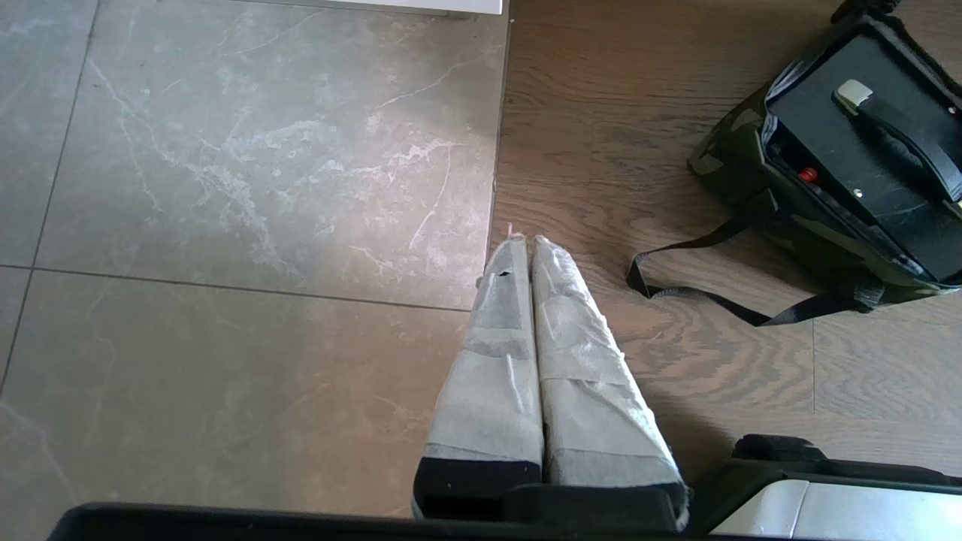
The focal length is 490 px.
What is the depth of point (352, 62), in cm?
69.3
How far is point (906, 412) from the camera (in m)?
0.617
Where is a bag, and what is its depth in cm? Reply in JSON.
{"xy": [830, 156], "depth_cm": 51.4}
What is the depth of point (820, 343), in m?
0.630
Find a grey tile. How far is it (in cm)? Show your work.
Pixel: (279, 166)
Edges: (73, 123), (493, 164)
Span in the image = sqrt((493 - 73)**2 + (164 - 123)**2) = 422 px
Real span ~ 59.2 cm
Distance = focal length * real span / span in the image = 490 * 59.2 / 422 = 68.7 cm
